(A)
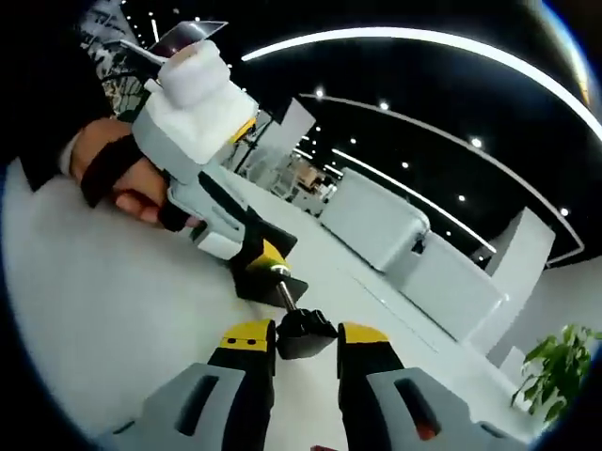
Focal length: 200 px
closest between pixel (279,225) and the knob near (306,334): knob near (306,334)
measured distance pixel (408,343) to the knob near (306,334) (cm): 27.0
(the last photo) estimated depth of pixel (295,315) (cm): 10.7
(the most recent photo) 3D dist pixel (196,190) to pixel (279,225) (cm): 31.2
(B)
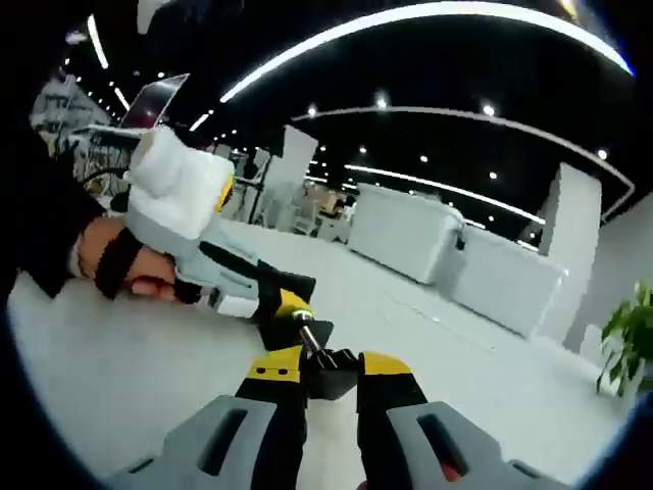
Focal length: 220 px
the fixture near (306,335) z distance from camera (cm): 13.3
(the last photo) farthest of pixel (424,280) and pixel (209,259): pixel (424,280)
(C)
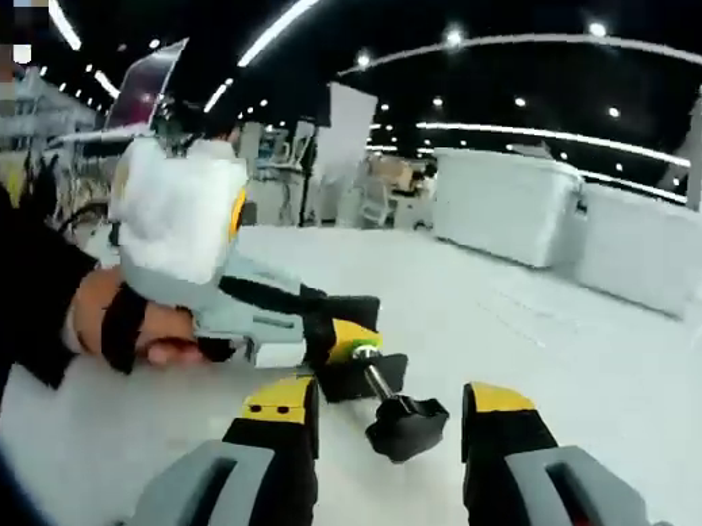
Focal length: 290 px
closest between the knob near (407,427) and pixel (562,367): knob near (407,427)
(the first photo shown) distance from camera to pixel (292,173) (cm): 338.8
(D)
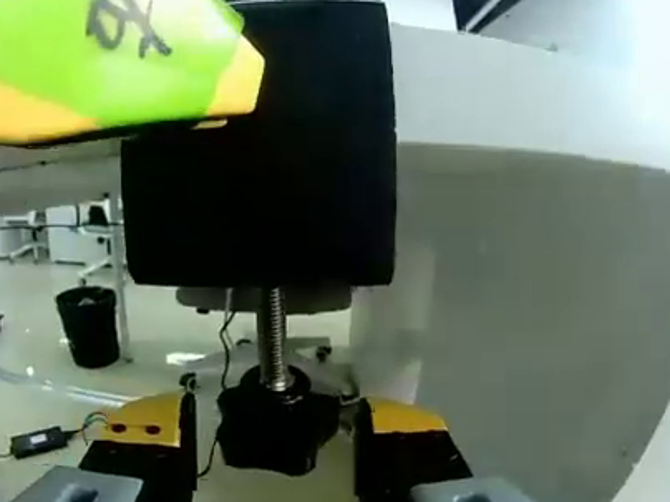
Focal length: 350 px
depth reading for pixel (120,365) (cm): 116.5
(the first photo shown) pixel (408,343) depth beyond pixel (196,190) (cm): 13.8
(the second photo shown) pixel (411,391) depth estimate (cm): 6.5
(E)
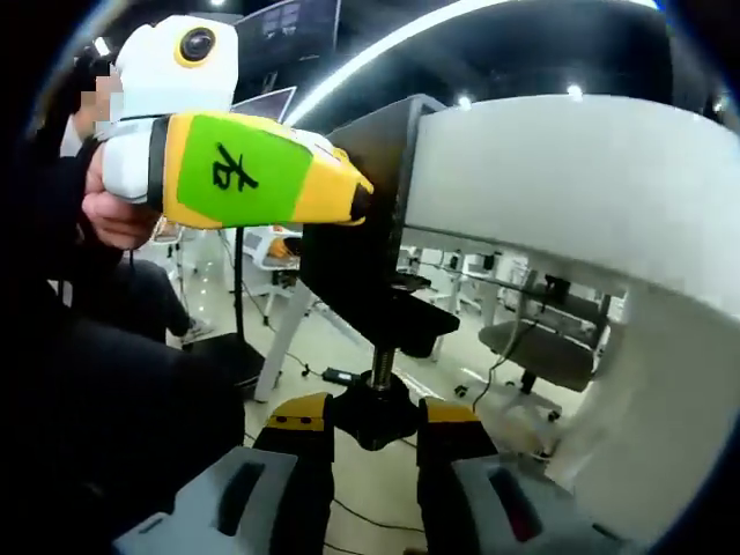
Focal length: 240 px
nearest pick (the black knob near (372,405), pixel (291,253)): black knob near (372,405)
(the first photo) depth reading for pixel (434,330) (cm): 42.8
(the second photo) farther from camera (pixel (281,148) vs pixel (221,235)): pixel (281,148)
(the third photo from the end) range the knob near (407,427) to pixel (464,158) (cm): 75.6
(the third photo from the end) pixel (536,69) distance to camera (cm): 247.4
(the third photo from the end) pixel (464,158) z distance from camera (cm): 70.5
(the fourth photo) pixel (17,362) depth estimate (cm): 96.8
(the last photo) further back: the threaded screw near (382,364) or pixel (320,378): pixel (320,378)
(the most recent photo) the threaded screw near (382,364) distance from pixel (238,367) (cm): 103.1
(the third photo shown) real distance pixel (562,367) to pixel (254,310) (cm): 27.2
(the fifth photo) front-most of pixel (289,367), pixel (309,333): pixel (289,367)
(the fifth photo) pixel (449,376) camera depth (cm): 126.8
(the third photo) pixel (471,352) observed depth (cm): 24.0
